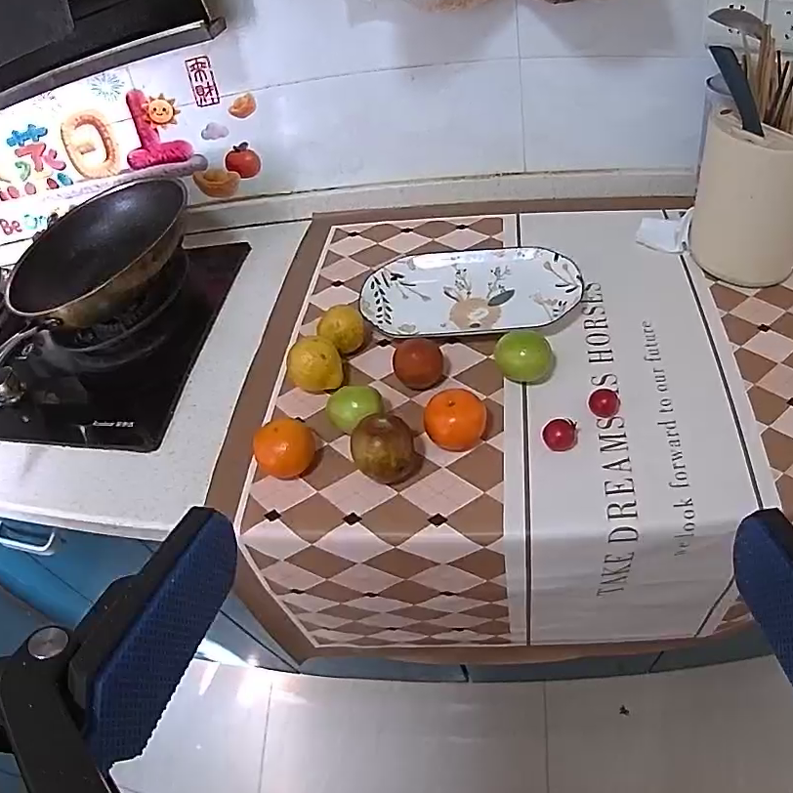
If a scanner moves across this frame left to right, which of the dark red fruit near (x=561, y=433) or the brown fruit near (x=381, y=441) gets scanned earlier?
the brown fruit
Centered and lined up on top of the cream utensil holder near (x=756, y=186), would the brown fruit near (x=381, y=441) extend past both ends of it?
no
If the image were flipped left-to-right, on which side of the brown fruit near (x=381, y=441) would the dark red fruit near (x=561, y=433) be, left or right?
left
